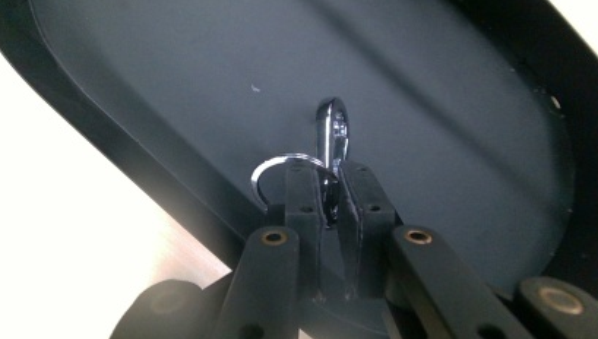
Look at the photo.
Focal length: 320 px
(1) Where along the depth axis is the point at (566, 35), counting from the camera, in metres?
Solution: Its depth is about 0.124m.
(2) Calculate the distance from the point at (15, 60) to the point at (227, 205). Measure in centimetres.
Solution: About 10.1cm apart.
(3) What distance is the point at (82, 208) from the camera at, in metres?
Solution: Its depth is about 0.150m.
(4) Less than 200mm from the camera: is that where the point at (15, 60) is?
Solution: Yes.
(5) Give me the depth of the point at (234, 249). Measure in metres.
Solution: Close to 0.151m.
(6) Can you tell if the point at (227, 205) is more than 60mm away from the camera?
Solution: Yes.
